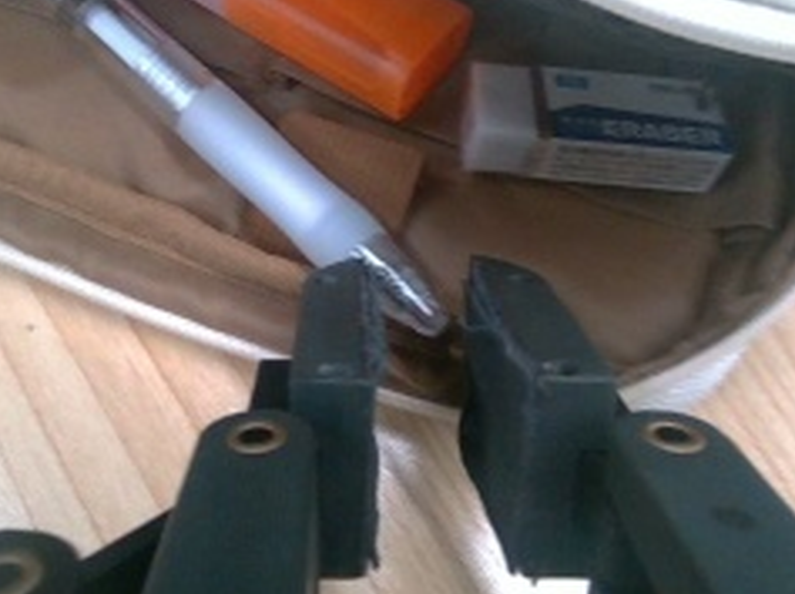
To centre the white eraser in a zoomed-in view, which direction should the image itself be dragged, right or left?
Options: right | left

left

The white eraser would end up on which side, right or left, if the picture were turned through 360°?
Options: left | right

right

